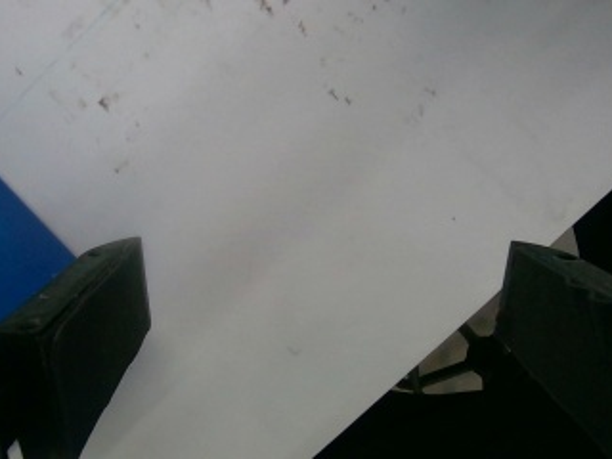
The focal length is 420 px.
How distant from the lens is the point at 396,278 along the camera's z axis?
26.8 centimetres

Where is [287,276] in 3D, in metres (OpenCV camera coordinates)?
(-0.012, 0.030, 0.265)

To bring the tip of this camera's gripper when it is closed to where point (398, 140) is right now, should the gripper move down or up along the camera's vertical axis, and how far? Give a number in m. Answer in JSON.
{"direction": "up", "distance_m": 0.063}

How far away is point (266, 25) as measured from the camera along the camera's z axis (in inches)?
10.06

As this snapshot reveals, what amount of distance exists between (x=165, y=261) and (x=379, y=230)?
0.452ft

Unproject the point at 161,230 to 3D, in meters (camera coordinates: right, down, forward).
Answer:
(-0.092, 0.001, 0.260)

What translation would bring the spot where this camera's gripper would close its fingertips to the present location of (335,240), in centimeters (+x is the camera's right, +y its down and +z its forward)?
(1.6, -0.1, 15.1)

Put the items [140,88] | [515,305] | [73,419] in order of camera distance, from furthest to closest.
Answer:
[140,88]
[515,305]
[73,419]

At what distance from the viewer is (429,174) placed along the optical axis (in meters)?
0.27

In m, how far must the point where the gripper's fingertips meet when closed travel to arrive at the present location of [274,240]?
0.15

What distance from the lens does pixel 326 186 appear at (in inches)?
10.34

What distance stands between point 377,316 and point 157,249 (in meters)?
0.15

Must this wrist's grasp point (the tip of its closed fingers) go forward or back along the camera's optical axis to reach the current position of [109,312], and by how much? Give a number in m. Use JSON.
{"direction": "back", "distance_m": 0.035}

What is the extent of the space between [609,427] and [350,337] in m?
0.20

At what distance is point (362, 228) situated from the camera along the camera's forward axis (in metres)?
0.27

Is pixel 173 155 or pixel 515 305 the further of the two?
pixel 173 155

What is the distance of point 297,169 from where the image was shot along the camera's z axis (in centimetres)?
26.1

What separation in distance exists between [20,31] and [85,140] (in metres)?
0.08

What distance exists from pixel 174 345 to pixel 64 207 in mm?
114

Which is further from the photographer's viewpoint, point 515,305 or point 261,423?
point 261,423

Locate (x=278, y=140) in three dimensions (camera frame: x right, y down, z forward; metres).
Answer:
(-0.018, -0.056, 0.260)

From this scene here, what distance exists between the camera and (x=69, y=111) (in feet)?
0.83

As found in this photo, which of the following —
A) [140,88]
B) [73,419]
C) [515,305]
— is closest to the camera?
[73,419]

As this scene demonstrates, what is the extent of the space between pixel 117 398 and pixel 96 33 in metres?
0.23

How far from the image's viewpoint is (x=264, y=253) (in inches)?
10.37

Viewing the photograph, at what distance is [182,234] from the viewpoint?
0.855ft

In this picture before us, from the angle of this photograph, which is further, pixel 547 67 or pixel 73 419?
pixel 547 67
